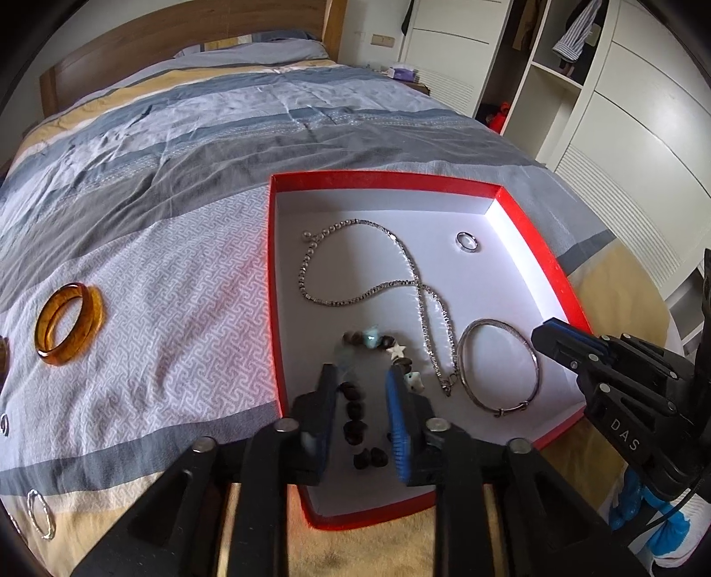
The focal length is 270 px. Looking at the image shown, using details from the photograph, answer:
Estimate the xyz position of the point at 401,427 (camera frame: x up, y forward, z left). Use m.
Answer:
(-0.038, 0.077, -0.012)

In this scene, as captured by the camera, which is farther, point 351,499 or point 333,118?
point 333,118

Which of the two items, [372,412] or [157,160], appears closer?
[372,412]

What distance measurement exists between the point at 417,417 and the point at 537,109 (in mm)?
1704

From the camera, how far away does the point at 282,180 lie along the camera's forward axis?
17.4cm

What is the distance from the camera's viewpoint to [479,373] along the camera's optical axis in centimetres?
15.8

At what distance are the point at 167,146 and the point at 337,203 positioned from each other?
0.324 metres

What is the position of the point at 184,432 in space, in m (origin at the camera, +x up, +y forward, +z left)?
(-0.068, 0.109, 0.093)

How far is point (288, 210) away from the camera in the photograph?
0.196 metres

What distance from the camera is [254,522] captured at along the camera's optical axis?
0.126ft

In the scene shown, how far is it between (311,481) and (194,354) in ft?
0.365

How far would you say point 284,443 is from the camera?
68 millimetres

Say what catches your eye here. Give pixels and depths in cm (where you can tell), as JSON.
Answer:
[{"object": "silver chain", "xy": [356, 289]}, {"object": "small silver ring", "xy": [467, 242]}, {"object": "amber bangle", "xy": [69, 324]}, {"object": "silver bangle", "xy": [500, 364]}, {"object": "red box", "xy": [533, 231], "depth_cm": 19.1}, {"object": "beaded bracelet", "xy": [356, 417]}]

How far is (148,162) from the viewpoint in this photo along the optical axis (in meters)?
0.254

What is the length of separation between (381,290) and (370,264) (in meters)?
0.022

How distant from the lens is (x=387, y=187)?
0.202m

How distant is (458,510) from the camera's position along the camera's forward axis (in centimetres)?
4.3

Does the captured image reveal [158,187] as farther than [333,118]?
No
